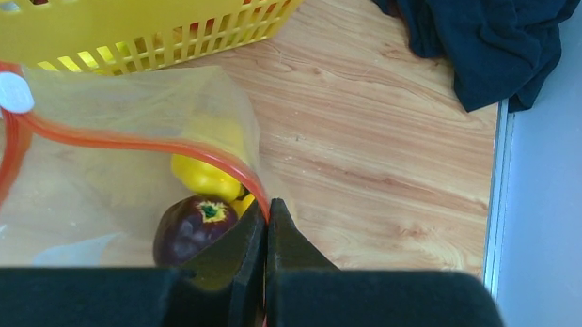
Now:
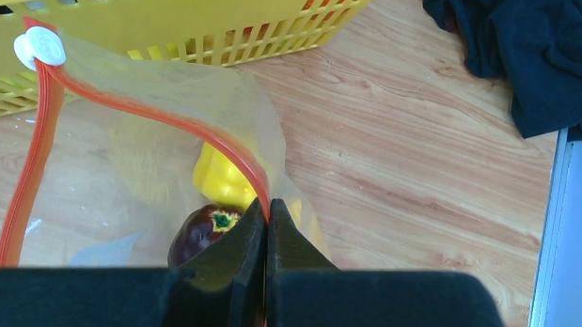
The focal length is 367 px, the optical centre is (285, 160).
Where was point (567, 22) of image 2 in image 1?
[495, 2]
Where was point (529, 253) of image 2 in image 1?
[479, 217]
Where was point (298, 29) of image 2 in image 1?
[244, 22]
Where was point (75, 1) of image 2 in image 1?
[16, 7]
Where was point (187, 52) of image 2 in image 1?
[138, 50]
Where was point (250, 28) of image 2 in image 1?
[196, 24]
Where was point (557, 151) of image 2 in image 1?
[499, 122]
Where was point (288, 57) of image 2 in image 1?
[240, 50]
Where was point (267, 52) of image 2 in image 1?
[218, 46]
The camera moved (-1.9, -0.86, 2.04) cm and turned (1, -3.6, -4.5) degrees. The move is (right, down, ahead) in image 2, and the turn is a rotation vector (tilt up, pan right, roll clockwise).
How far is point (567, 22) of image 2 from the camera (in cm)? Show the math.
Match in image 1: (495, 2)
Lens distortion: small
With the camera's turn undone = (495, 2) rotated by (-1, 3.6, 4.5) degrees = (537, 22)
Disparity in x = 537 − 567 = -30 px
Pixels from centre = 537 − 285 = 252 px
Depth = (focal length × move right − pixels from centre × move ahead) / disparity = (367 × (-1.9) − 252 × 2.04) / (-30) = (-697.3 − 514.08) / (-30) = -1211.38 / (-30) = 40.4 cm
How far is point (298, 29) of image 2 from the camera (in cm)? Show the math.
Match in image 1: (244, 22)
Lens distortion: small
With the camera's turn undone = (244, 22) rotated by (-1, 3.6, 4.5) degrees = (278, 28)
Disparity in x = 278 − 298 = -20 px
Pixels from centre = 278 − 285 = -7 px
Depth = (focal length × move right − pixels from centre × move ahead) / disparity = (367 × (-1.9) − (-7) × 2.04) / (-20) = (-697.3 − (-14.28)) / (-20) = -683.02 / (-20) = 34.2 cm
